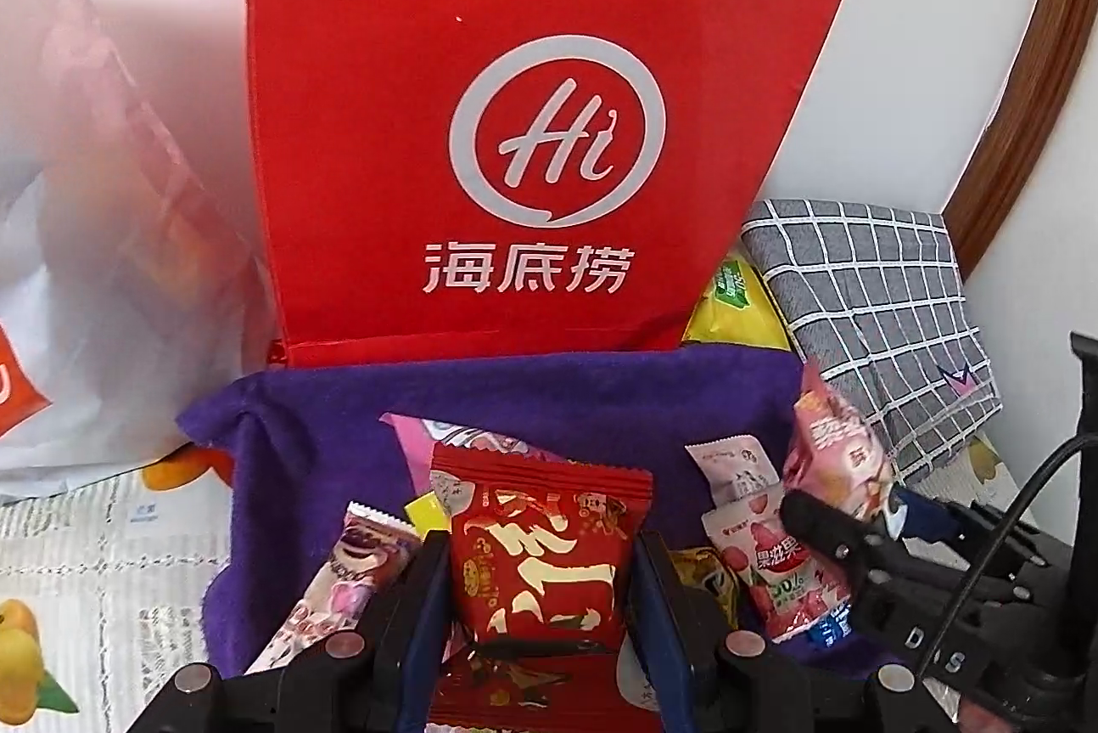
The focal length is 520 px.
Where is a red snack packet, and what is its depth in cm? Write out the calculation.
Position in the image: (540, 533)
Edge pixels: (451, 541), (627, 565)
Size in the image = √((627 − 451)² + (565 − 541)²) = 178 px
Actual size ≈ 3.7 cm
Depth = focal length × actual size / size in the image = 520 × 3.7 / 178 = 10.8 cm
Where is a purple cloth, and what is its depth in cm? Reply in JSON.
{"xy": [308, 441], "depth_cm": 22.7}
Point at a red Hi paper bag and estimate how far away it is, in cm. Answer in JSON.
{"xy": [534, 58], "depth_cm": 14.5}
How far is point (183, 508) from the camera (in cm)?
20.2
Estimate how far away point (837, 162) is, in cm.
36.8
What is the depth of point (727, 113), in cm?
18.0
